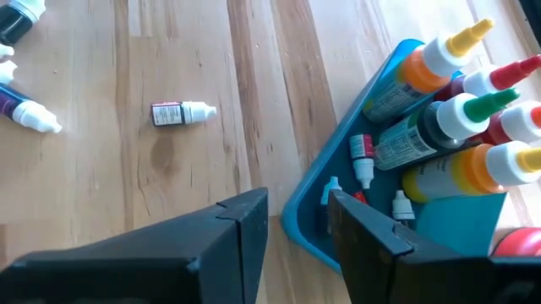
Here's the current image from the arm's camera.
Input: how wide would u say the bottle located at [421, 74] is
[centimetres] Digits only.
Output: 3.3
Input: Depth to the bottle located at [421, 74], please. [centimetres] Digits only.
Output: 19.4
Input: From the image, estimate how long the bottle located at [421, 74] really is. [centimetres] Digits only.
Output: 11.6
